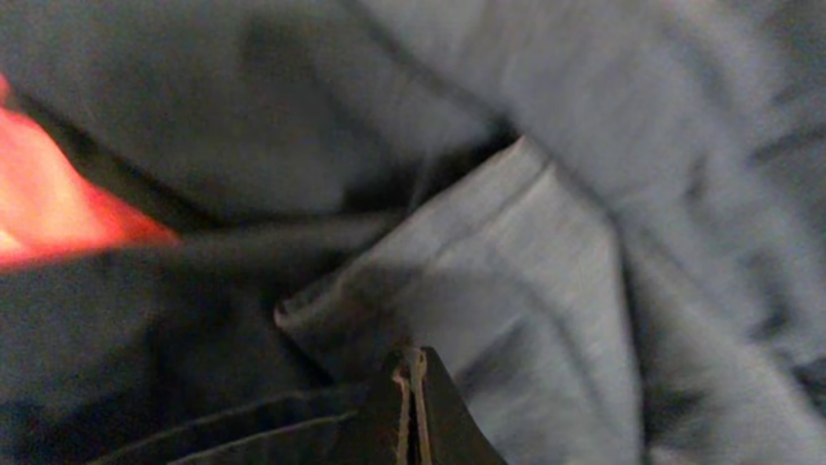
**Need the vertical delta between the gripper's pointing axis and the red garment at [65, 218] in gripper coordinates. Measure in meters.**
Offset is 0.018 metres up.

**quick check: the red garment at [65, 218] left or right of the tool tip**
Left, I think.

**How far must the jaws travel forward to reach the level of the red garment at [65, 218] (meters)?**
0.053 metres in the pointing direction.

